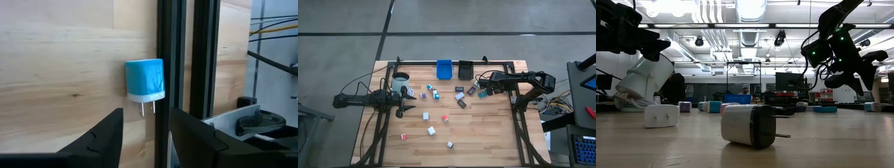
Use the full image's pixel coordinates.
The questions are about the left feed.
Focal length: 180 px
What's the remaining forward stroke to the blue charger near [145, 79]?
Looks like 4.9 cm.
